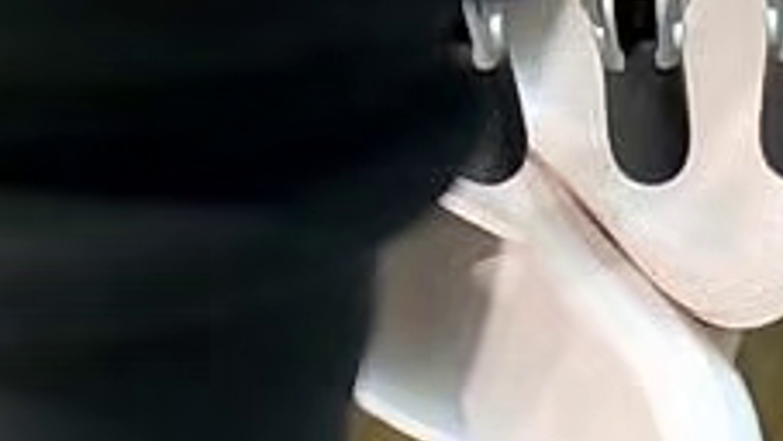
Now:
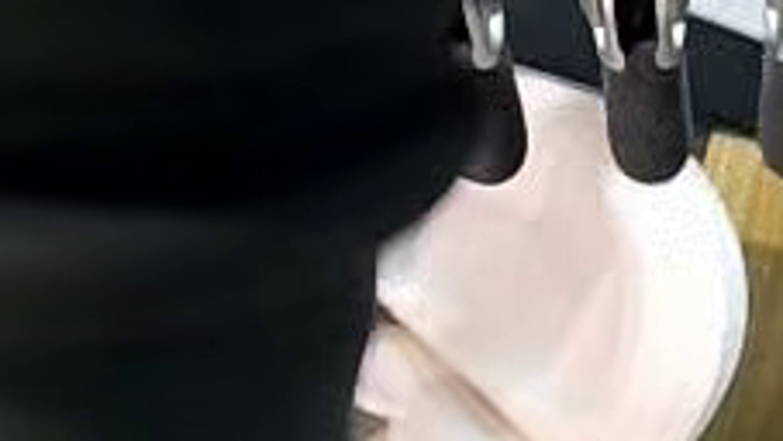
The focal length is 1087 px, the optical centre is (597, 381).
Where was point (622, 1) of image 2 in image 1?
on the gripper
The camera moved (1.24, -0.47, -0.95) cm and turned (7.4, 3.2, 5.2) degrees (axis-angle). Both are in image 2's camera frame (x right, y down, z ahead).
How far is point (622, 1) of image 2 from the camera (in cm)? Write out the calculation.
Same point in image 1: it moves with the camera, so can't triangulate
Estimated depth ≈ 14.1 cm
